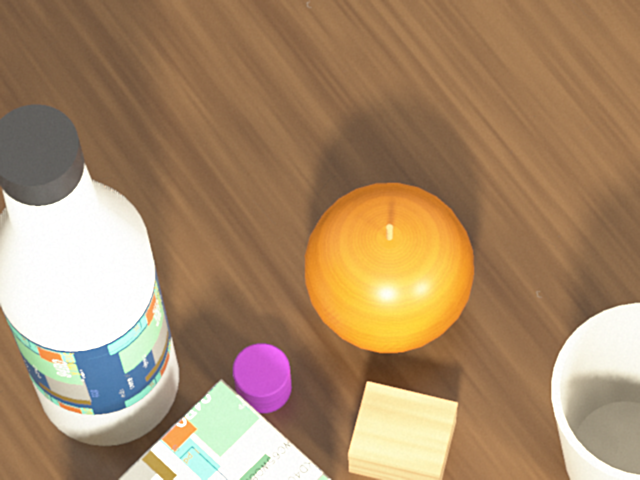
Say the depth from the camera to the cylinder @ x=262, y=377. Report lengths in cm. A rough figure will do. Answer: 96 centimeters
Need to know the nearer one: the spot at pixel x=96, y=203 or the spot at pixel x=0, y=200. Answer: The spot at pixel x=96, y=203
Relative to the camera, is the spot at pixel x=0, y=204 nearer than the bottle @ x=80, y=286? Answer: No
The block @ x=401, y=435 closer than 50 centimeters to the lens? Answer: No
